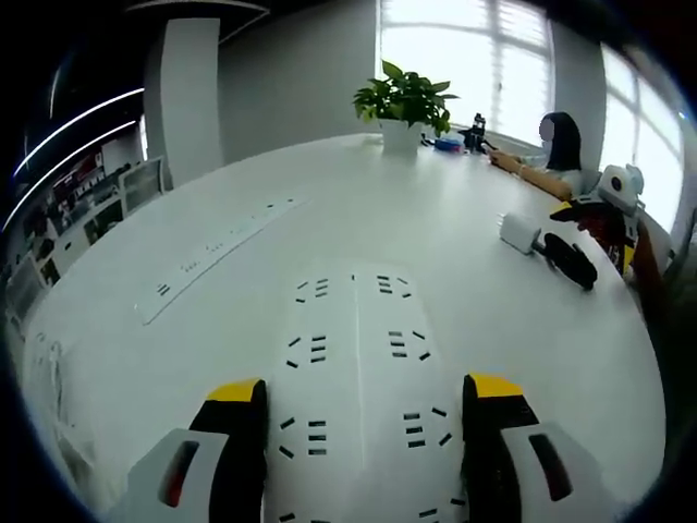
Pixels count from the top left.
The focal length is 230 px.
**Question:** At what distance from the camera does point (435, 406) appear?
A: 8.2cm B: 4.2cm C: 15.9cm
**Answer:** A: 8.2cm

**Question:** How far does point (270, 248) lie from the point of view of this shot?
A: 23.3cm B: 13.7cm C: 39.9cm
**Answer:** A: 23.3cm

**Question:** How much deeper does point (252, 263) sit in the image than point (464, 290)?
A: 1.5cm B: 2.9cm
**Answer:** B: 2.9cm

